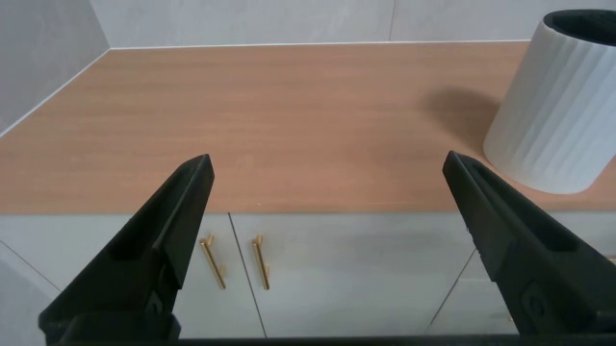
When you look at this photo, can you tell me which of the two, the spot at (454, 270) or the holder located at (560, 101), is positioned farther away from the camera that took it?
spot at (454, 270)

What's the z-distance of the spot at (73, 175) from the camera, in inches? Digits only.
18.5

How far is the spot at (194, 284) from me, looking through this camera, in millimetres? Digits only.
582

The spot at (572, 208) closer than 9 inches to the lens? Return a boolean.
false

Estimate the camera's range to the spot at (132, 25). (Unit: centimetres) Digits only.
81.2

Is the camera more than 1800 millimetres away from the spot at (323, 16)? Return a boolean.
false

